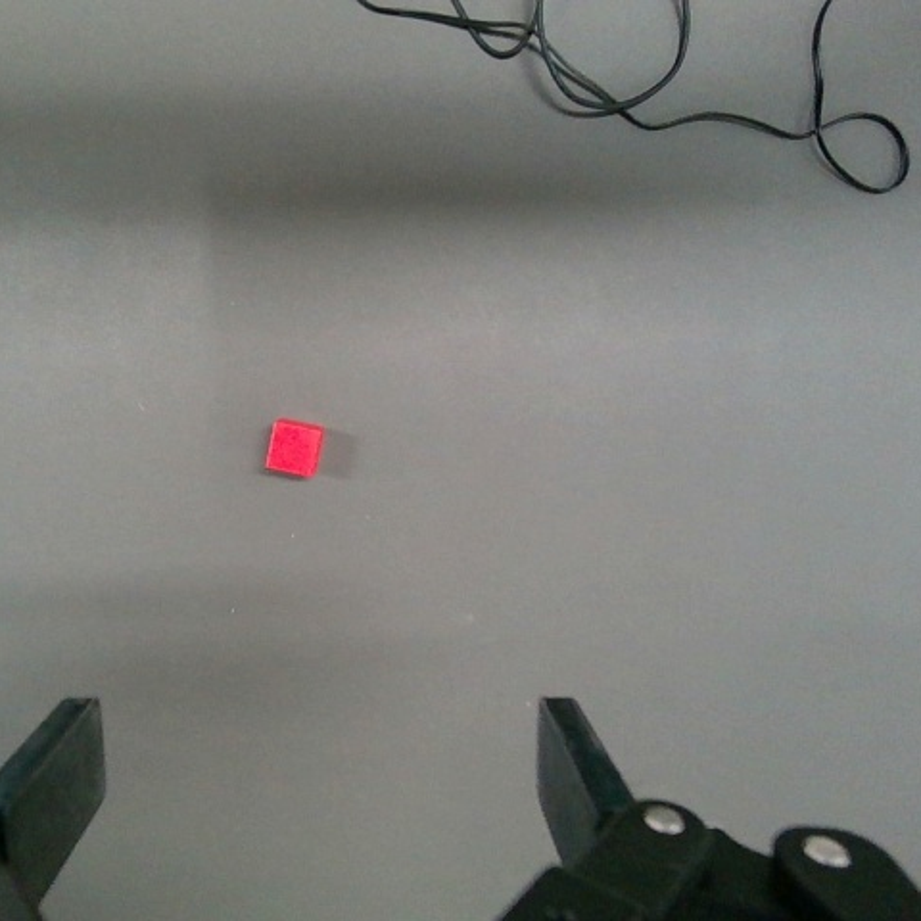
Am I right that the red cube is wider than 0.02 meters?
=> Yes.
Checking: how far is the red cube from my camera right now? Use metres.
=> 0.552 meters.
